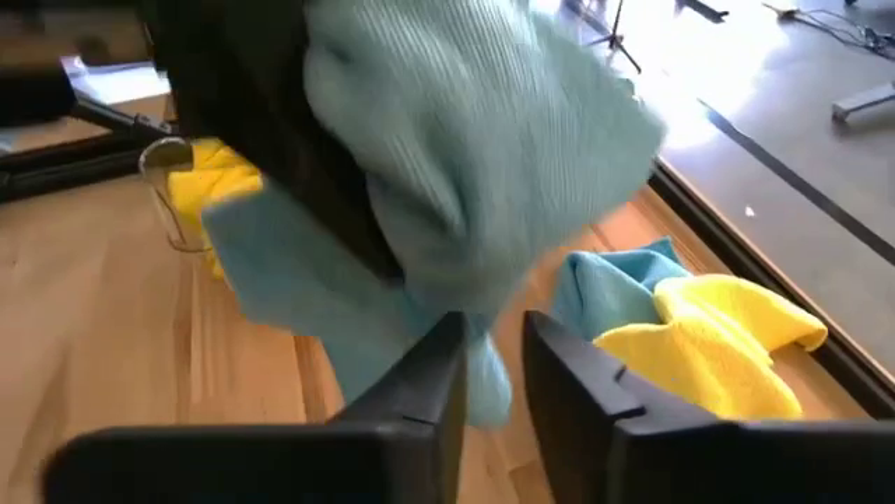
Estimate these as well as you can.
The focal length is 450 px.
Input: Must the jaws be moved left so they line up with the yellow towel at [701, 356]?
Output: No
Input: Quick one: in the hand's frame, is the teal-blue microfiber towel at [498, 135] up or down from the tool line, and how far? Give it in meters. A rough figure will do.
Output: 0.04 meters up
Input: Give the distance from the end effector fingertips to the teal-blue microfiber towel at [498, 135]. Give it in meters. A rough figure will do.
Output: 0.05 meters
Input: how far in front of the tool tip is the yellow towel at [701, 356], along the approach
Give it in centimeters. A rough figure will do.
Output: 16 centimeters
